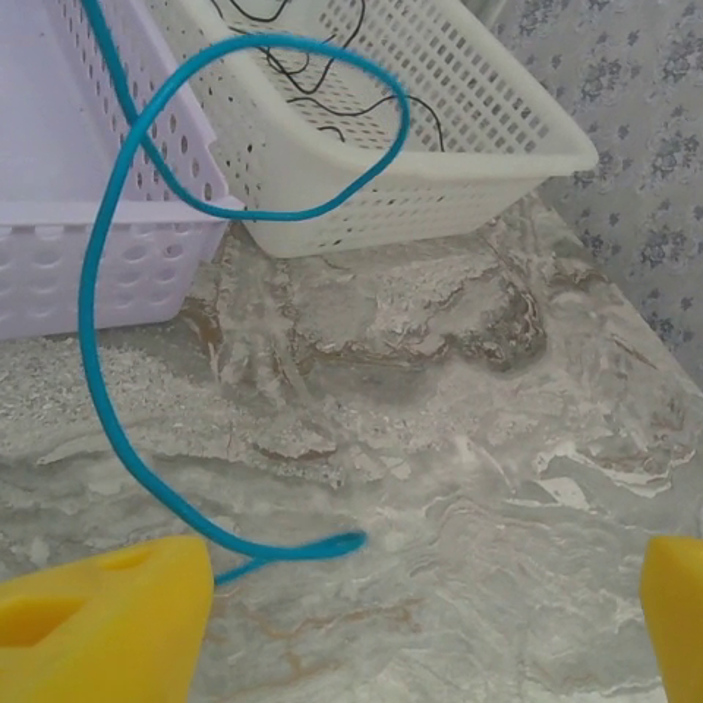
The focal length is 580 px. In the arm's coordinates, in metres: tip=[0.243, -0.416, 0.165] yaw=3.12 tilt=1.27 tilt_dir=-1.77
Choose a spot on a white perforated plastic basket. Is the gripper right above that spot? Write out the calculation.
White perforated plastic basket: pixel (508, 138)
Going straight down, the gripper lands: below the picture
Gap right in the picture ≈ 0.107 m
Gap up in the picture ≈ 0.382 m
Picture right, in the arm's axes = (cos(yaw), sin(yaw)) = (cos(3.12), sin(3.12)) = (-1.000, 0.022)
Picture up, in the arm's axes = (-sin(yaw), cos(yaw)) = (-0.022, -1.000)
Move = gap right · picture right + gap up · picture up = 0.107 · (-1.000, 0.022) + 0.382 · (-0.022, -1.000) = (-0.115, -0.380) m
Target = tip + move = (0.243, -0.416) + (-0.115, -0.380) = (0.128, -0.796) m
Length of the move = √((-0.115)² + (-0.380)²) = 0.397 m
Lined up (within 0.02 m)? 0.397 ≥ 0.02, so no
